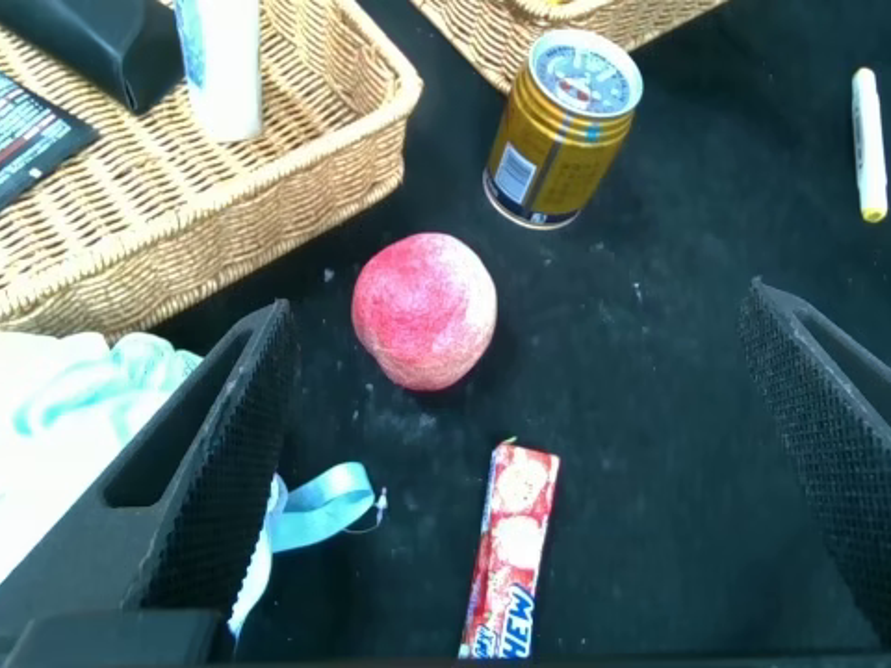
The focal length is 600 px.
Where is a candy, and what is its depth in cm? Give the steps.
Pixel: (524, 470)
Edge pixels: (480, 549), (538, 559)
Span in pixels = sqrt((538 - 480)**2 + (559 - 549)**2) = 59 px
Real span ~ 2.6 cm
Distance = focal length * real span / span in pixels = 600 * 2.6 / 59 = 26.4 cm
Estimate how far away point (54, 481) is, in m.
0.16
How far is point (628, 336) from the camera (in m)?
0.34
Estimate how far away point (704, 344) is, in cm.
34.9
